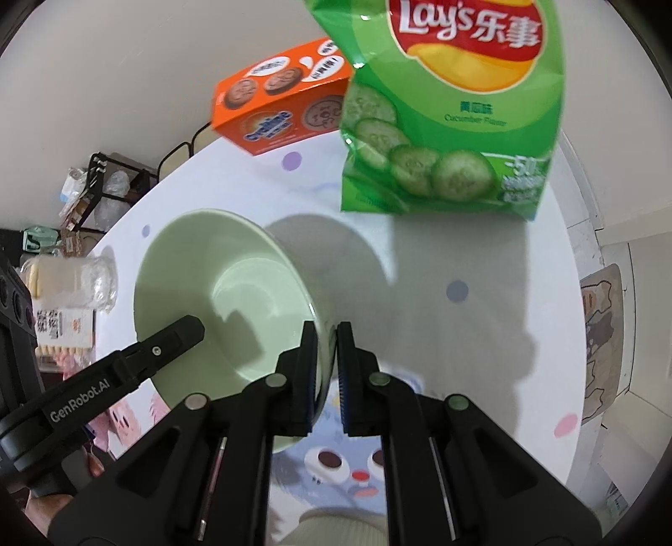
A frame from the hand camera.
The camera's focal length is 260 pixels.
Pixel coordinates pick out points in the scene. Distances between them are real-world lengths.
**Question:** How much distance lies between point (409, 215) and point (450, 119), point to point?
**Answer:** 3.2 in

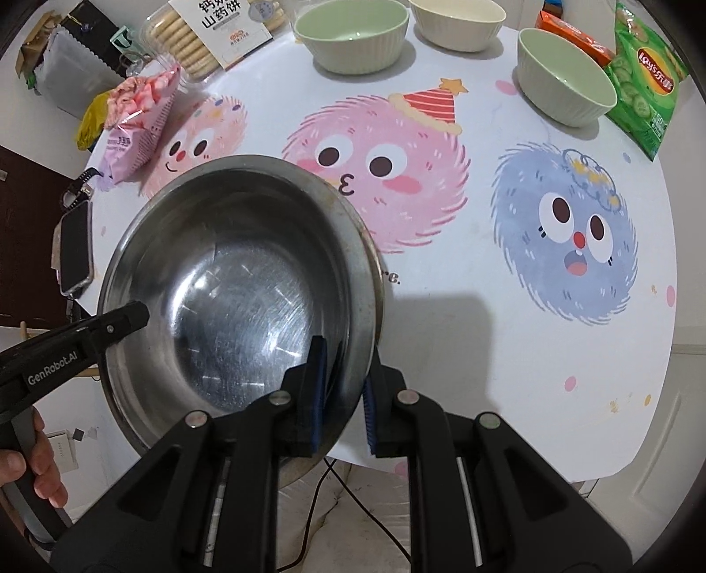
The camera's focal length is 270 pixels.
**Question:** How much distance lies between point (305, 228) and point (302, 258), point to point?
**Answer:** 0.8 in

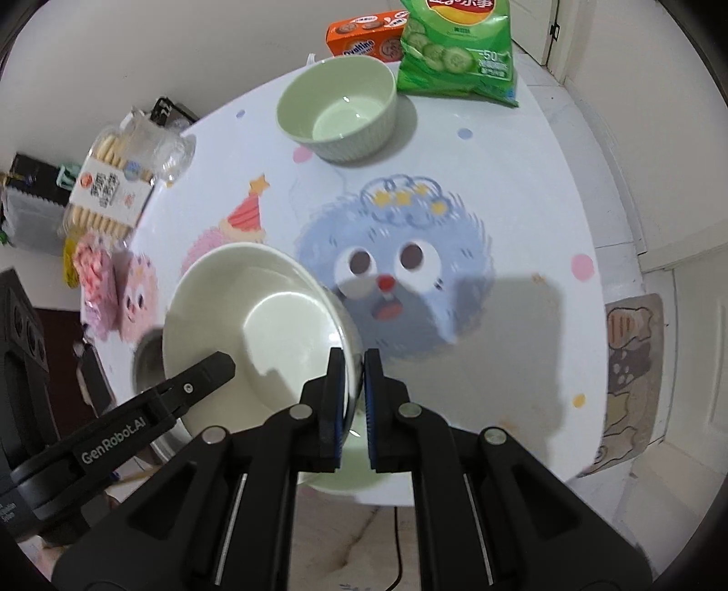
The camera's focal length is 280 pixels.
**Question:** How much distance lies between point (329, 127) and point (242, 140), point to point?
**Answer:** 5.1 in

